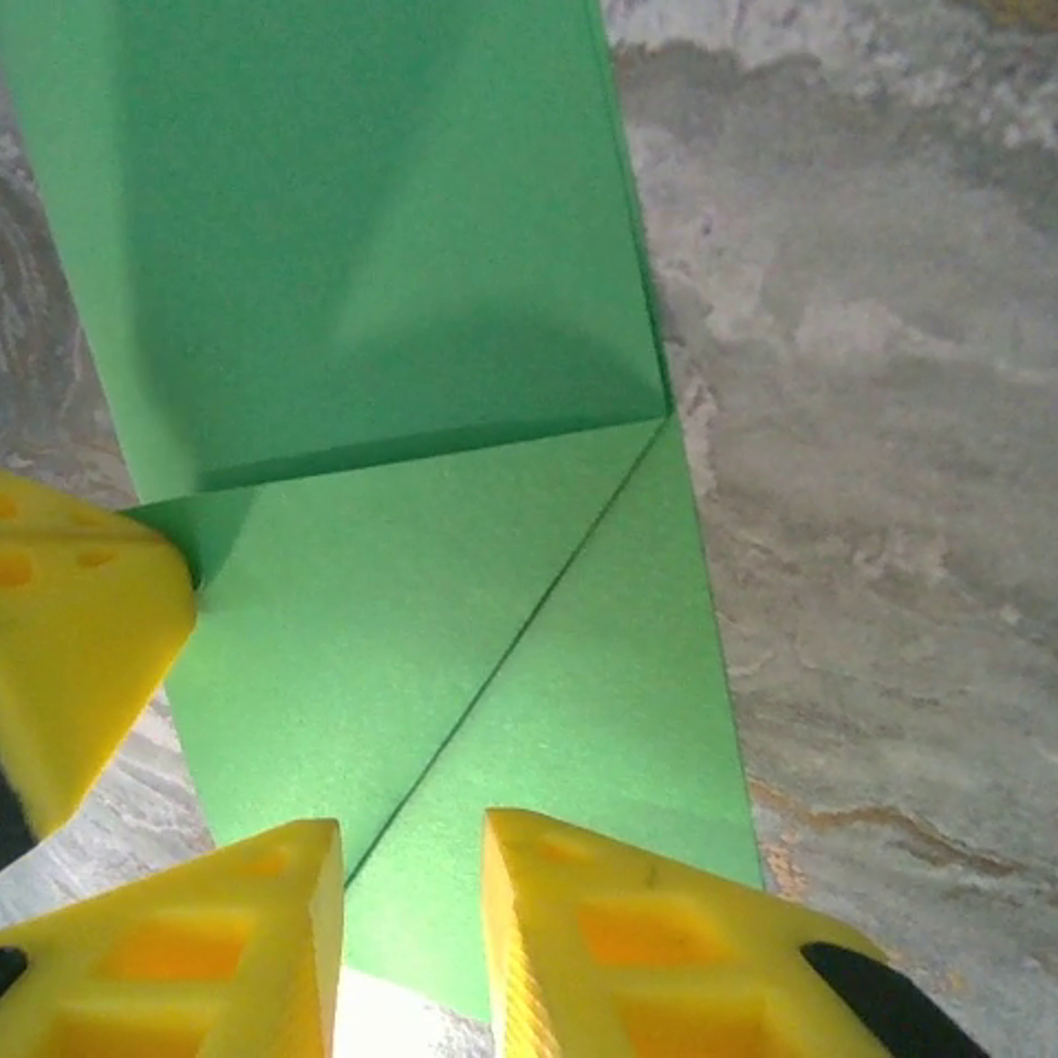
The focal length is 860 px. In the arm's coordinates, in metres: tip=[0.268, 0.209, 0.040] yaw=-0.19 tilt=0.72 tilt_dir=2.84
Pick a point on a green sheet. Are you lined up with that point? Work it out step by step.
Green sheet: at (344, 221)
Going straight down, the gripper lands at: (546, 743)
Error right in the picture ≈ -0.029 m
Error up in the picture ≈ 0.065 m
Picture right, in the arm's axes = (cos(yaw), sin(yaw)) = (cos(-0.19), sin(-0.19)) = (0.982, -0.189)
Picture up, in the arm's axes = (-sin(yaw), cos(yaw)) = (0.189, 0.982)
Move = error right × picture right + error up × picture up = -0.029 × (0.982, -0.189) + 0.065 × (0.189, 0.982) = (-0.016, 0.069) m
New position = tip + move = (0.268, 0.209) + (-0.016, 0.069) = (0.252, 0.278) m
Distance to move = √((-0.016)² + 0.069²) = 0.071 m
Lined up (within 0.02 m)? 0.071 ≥ 0.02, so no
